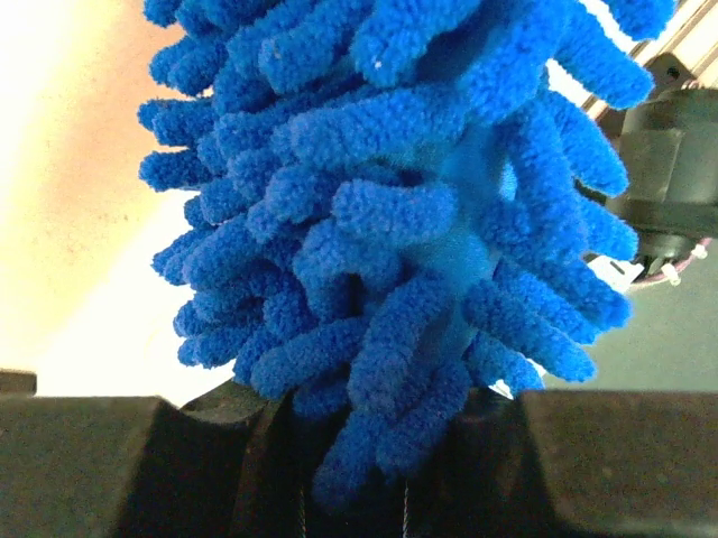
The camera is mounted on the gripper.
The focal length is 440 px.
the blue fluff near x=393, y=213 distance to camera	6.8 centimetres.
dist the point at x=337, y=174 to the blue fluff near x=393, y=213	1.3 centimetres.
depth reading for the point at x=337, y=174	7.4 centimetres.
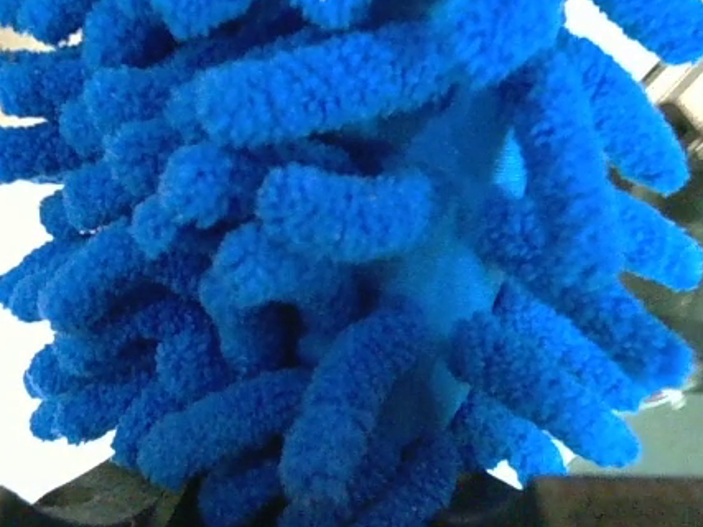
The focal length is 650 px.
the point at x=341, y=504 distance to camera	6.8 centimetres.
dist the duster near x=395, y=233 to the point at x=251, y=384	2.6 centimetres.
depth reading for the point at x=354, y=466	6.9 centimetres.
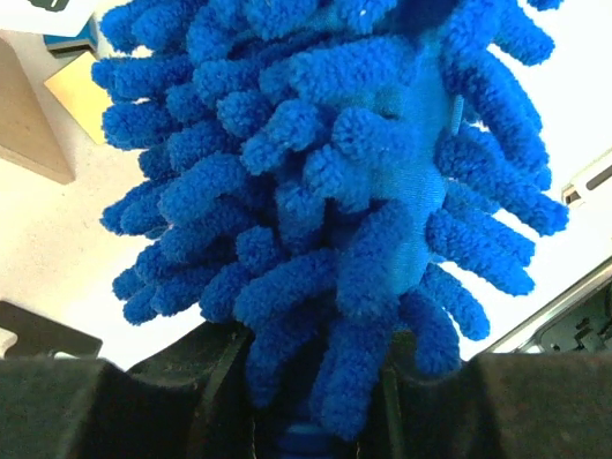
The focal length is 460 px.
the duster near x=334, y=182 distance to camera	7.5 centimetres.
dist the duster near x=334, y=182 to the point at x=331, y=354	3.1 centimetres.
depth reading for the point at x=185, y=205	8.3 centimetres.
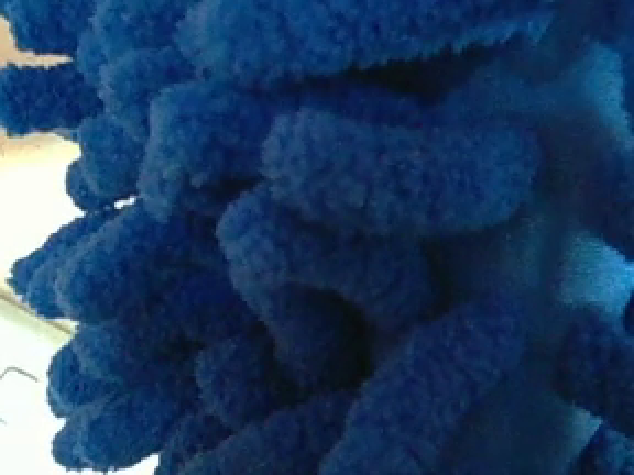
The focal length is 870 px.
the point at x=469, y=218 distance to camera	6.7 centimetres.
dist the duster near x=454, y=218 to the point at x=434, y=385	1.4 centimetres.
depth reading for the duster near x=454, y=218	6.7 centimetres.
